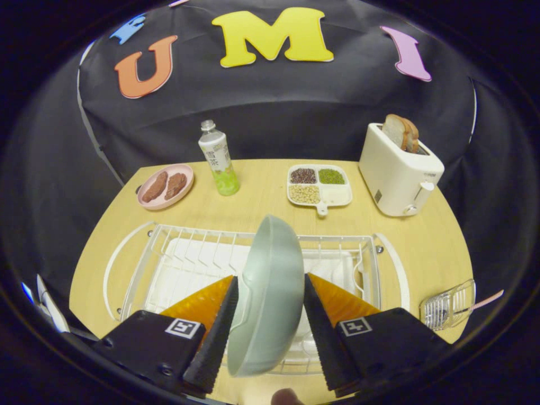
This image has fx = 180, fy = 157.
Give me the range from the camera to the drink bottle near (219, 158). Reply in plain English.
The image puts the drink bottle near (219, 158) at a depth of 38.7 cm.
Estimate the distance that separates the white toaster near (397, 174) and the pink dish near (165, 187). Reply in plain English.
The distance separating the white toaster near (397, 174) and the pink dish near (165, 187) is roughly 65.1 cm.
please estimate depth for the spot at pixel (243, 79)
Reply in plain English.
The spot at pixel (243, 79) lies at roughly 44.4 cm from the camera.
